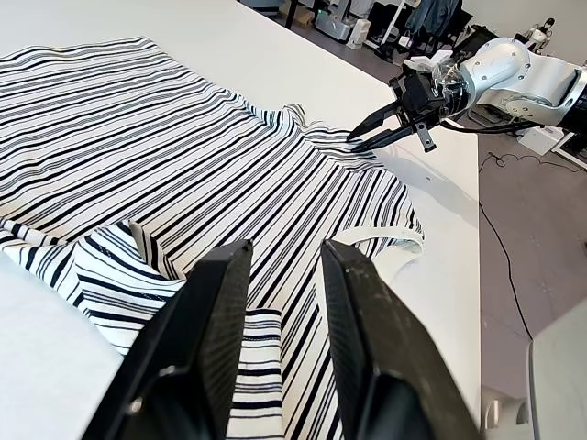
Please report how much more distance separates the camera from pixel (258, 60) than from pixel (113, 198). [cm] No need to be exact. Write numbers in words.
Twenty-six centimetres.

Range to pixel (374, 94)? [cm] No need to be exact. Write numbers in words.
Fifty-six centimetres.

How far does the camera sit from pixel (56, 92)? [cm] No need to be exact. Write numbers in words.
Twenty-six centimetres.

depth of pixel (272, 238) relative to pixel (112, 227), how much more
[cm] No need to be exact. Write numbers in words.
Eight centimetres.

